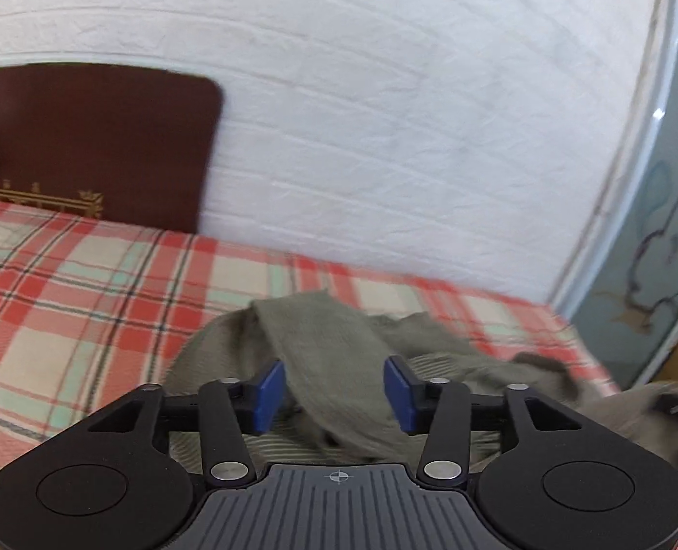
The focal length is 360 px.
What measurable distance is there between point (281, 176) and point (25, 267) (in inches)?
15.65

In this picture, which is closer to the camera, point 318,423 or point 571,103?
point 318,423

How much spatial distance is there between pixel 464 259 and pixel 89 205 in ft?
2.237

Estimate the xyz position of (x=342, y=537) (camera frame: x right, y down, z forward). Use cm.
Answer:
(0.1, 4.1, 4.5)

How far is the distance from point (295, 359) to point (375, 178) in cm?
38.0

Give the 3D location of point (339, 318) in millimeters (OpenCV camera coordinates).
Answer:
(0, 40, 325)

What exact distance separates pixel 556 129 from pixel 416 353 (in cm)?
53.9

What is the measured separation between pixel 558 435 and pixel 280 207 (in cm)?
54.0

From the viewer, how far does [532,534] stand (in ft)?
0.134

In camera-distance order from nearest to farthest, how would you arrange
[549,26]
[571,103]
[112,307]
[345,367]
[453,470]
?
[453,470]
[345,367]
[112,307]
[549,26]
[571,103]

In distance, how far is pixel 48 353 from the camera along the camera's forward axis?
254 mm

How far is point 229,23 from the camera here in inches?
15.88

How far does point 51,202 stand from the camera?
1.482 ft

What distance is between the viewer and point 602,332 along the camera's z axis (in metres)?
0.879

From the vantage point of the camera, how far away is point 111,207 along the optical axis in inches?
19.19

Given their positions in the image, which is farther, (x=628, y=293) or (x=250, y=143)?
(x=628, y=293)

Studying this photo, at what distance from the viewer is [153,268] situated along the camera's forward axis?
16.54 inches

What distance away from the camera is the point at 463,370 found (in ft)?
1.103

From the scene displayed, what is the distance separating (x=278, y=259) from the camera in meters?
0.535

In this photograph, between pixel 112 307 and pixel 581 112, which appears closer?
pixel 112 307

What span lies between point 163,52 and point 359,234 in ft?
1.433

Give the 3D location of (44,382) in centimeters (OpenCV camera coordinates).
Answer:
(-25.8, 9.4, 22.8)

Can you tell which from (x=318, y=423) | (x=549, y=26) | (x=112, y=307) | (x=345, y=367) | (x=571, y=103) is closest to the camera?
(x=318, y=423)
